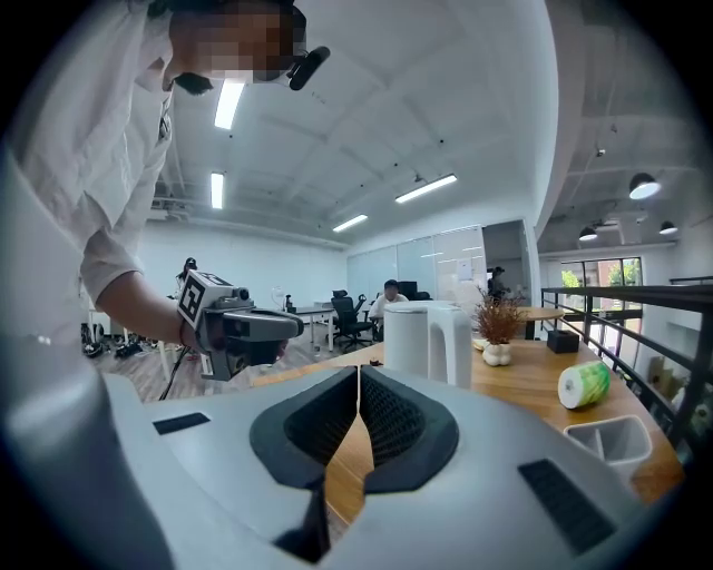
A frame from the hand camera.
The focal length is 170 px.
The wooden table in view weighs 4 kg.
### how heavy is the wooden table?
4 kg

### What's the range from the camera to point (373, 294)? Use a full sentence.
The estimated depth of point (373, 294) from the camera is 17.1 feet.

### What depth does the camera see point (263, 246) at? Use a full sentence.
The distance between the lens and point (263, 246) is 14.8 feet.

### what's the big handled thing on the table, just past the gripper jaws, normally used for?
boiling water

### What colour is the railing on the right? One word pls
Black

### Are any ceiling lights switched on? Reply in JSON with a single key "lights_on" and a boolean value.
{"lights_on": true}

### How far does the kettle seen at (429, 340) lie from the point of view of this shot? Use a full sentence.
The camera sees the kettle seen at (429, 340) at a depth of 0.8 feet.

